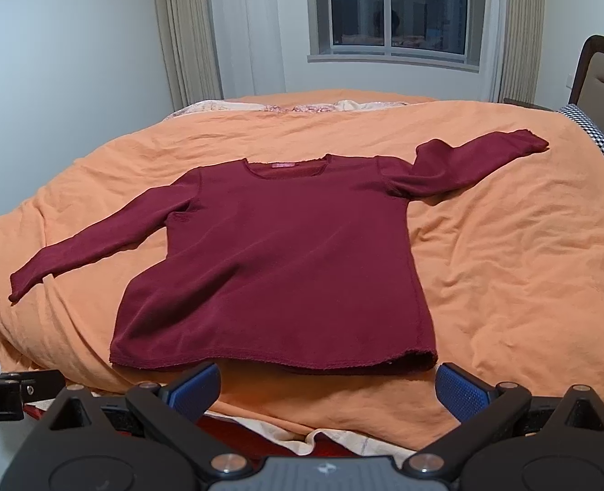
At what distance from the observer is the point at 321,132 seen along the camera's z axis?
85.4 cm

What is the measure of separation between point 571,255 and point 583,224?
0.09 m

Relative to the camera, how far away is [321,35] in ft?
8.93

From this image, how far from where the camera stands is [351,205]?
0.52m

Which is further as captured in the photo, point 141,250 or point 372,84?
point 372,84

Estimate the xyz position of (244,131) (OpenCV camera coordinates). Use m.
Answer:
(-0.163, -0.321, 0.902)

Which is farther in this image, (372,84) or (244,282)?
(372,84)

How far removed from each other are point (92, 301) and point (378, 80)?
273.5 centimetres

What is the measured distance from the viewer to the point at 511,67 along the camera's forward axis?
6.512 feet

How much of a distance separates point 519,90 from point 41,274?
9.824ft

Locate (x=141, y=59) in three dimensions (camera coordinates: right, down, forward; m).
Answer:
(-1.354, -1.593, 2.288)

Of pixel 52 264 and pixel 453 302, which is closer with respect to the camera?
pixel 453 302

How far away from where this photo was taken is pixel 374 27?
9.233ft

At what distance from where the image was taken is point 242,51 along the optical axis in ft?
8.54

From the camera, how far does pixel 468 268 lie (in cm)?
42.0

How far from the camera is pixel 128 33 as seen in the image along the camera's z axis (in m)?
2.06

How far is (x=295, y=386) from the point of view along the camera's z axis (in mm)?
315

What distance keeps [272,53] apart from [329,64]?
49.3cm

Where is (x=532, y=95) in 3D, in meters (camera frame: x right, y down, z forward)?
(1.797, -1.293, 2.059)

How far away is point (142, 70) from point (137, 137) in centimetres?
198.1

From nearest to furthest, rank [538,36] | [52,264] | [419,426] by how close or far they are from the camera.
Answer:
[419,426] → [52,264] → [538,36]

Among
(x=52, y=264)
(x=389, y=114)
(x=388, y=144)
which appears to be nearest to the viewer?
(x=52, y=264)

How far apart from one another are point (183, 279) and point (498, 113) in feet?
2.91
